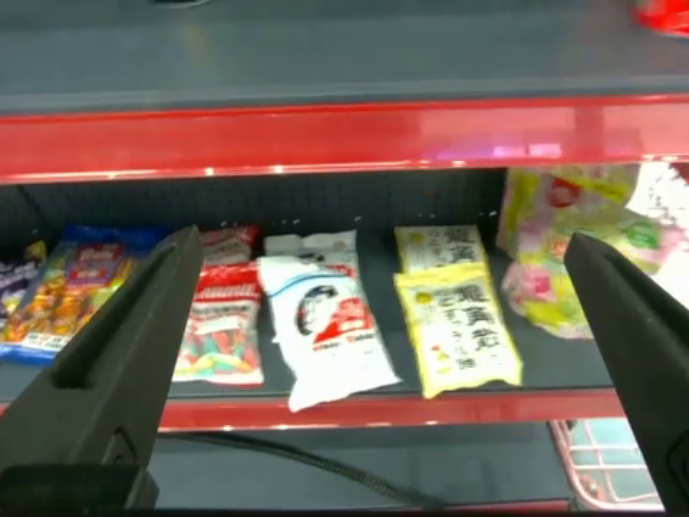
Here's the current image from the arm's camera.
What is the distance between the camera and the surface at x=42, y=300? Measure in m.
0.641 m
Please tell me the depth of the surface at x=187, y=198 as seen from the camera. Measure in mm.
708 mm
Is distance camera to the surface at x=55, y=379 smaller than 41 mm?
no
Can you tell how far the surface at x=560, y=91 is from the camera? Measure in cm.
27.2 cm
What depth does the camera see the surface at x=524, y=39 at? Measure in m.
0.311 m
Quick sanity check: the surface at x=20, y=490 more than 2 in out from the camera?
yes
